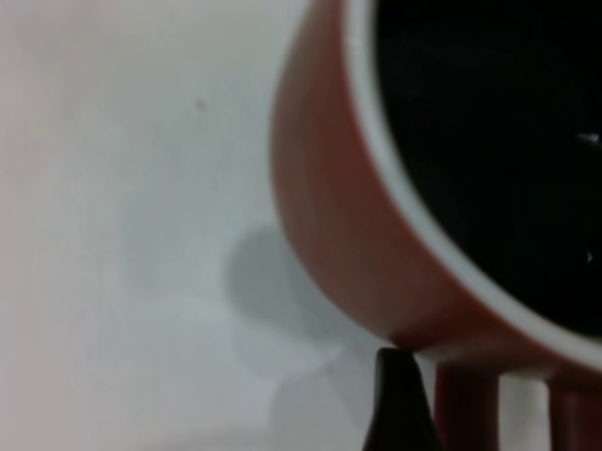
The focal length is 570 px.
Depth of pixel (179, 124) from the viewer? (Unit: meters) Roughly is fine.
0.17 m
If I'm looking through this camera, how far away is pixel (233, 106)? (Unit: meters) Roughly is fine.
0.17 m
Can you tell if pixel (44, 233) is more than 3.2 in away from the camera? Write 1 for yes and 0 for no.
1
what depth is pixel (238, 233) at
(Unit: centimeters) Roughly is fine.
17 cm
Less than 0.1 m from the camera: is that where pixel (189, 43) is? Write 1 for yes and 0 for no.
0
